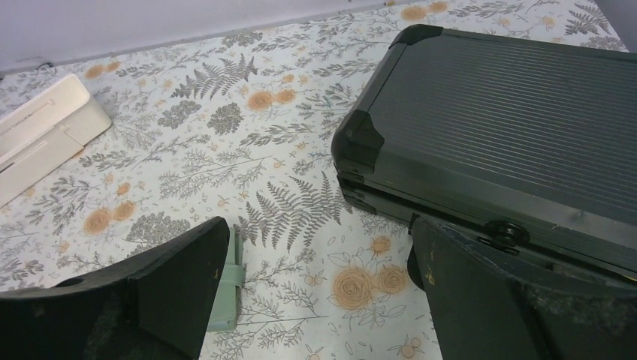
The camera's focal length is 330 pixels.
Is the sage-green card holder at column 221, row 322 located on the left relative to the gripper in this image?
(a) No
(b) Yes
b
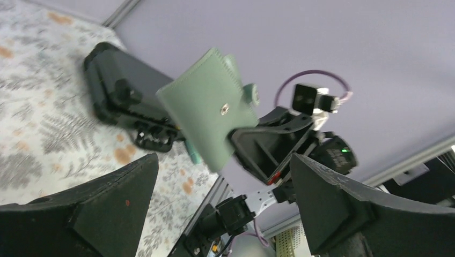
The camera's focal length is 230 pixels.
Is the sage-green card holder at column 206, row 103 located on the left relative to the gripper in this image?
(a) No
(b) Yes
b
